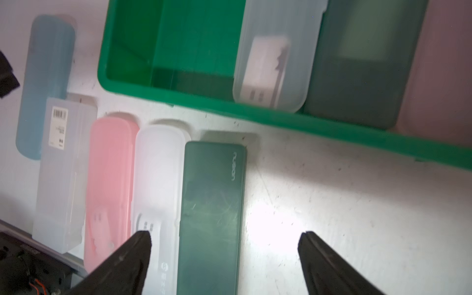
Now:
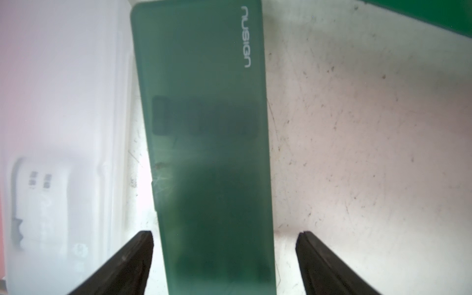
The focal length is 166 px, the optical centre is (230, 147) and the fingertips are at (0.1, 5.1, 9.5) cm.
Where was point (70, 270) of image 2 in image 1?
[159, 278]
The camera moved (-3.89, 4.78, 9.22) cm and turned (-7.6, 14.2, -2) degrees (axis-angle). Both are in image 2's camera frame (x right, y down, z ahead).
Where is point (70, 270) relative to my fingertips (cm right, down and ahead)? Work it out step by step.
Same point in image 1: (159, 278)
Lens distortion: small
Without the rotation = (159, 278) rotated by (7.6, -14.2, 2) degrees = (109, 258)
Disparity in x = 109 − 70 = 39 px
Pixels from centre = 109 − 230 = -121 px
Depth = (focal length × move right − pixels from centre × move ahead) ÷ disparity = (166 × (-3.89) − (-121) × 9.22) ÷ 39 = (-645.74 − (-1115.62)) ÷ 39 = 469.88 ÷ 39 = 12.0 cm
Right of the camera ≈ -11.6 cm
Down from the camera ≈ 8.4 cm
Offset = (right, down, depth) − fingertips = (-11.6, 8.4, 12.0) − (0.1, 5.1, 9.5) = (-11.7, 3.3, 2.5) cm
Between the fingers? no
